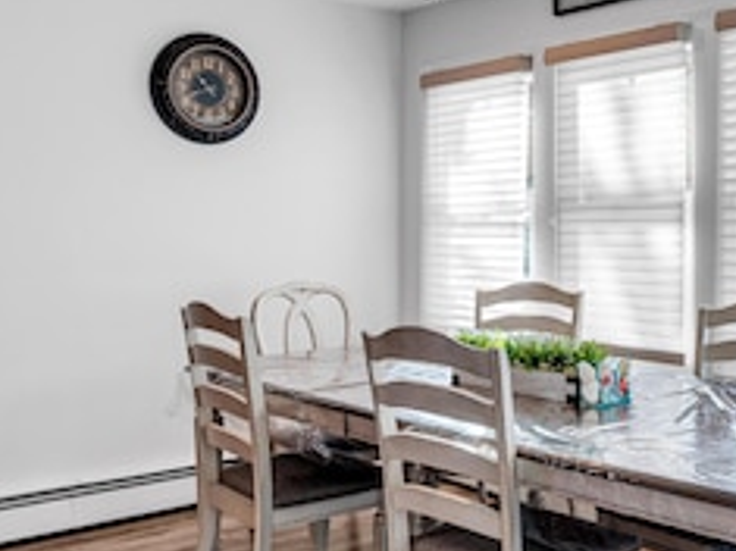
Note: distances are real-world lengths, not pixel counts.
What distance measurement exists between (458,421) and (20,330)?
2528 mm

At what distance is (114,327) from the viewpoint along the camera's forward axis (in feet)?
14.5

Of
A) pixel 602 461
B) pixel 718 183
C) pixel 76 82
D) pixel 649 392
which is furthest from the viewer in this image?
pixel 76 82

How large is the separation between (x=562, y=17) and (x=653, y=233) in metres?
1.09

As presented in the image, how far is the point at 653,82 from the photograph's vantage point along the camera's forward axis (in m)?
3.71

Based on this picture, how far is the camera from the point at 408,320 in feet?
16.9

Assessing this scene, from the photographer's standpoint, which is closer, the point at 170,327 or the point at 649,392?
the point at 649,392

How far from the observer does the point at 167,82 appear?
175 inches

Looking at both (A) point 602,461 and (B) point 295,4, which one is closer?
(A) point 602,461

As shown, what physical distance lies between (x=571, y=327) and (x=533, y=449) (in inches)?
58.8

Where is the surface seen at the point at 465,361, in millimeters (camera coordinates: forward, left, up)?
(2112, -226, -190)

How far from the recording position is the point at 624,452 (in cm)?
203

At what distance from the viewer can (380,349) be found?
92.7 inches

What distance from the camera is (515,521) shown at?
84.1 inches

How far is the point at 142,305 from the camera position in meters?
4.49

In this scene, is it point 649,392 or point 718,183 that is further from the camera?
point 718,183

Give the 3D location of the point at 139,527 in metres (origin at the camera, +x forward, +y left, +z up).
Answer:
(4.37, 0.94, -1.08)

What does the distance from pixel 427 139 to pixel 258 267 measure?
109cm

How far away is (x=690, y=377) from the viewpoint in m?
2.87

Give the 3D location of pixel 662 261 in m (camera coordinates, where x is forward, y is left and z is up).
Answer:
(3.72, -1.21, 0.06)

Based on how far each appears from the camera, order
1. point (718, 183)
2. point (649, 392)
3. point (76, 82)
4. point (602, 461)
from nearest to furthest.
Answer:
point (602, 461)
point (649, 392)
point (718, 183)
point (76, 82)

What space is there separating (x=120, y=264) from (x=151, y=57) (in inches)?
36.5

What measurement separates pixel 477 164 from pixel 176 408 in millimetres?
1805
